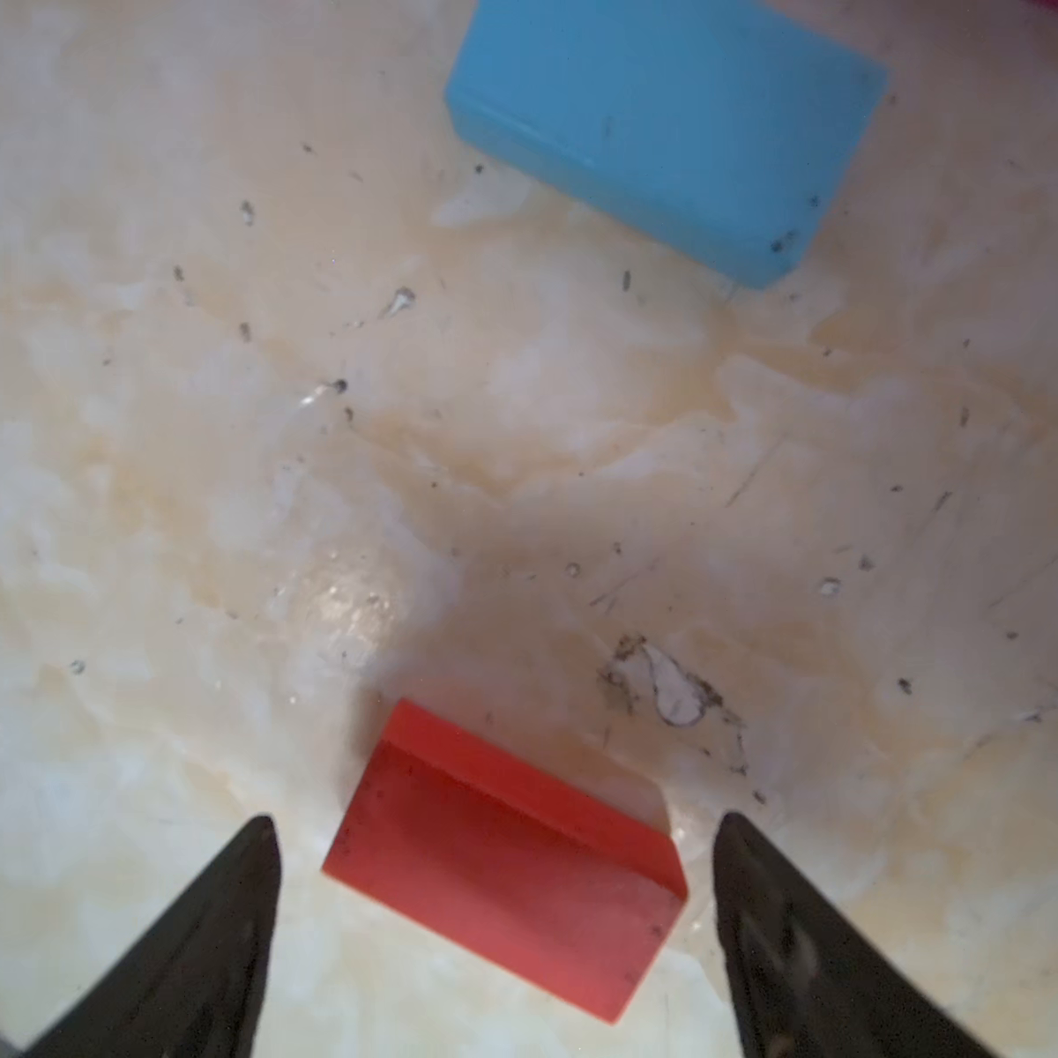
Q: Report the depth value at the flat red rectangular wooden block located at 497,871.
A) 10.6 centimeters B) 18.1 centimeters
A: A
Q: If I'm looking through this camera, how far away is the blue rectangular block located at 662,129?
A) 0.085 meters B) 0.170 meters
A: A
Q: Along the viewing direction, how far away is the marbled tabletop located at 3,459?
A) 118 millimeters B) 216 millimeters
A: A
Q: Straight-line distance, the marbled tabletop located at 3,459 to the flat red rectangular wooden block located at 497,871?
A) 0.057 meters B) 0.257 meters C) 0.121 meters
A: C
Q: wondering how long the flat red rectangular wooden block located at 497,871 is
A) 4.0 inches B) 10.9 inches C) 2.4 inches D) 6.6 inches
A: C
